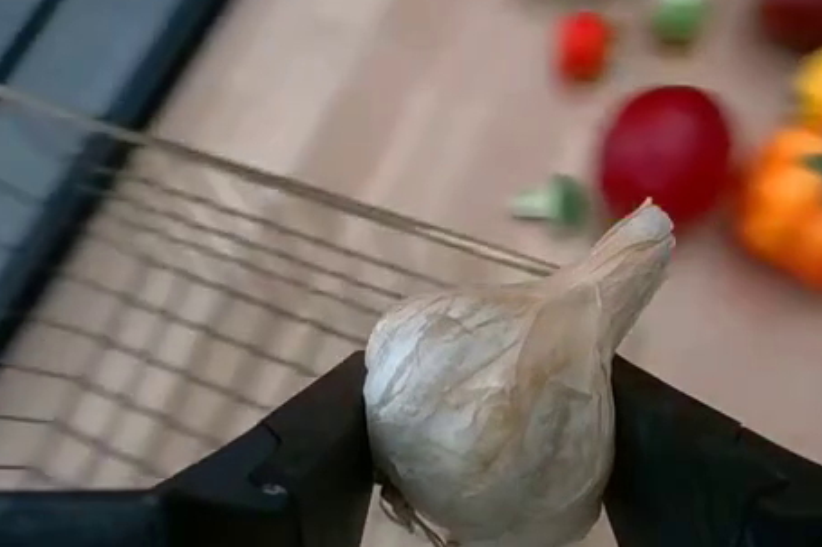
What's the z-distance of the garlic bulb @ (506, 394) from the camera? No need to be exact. 84 mm.
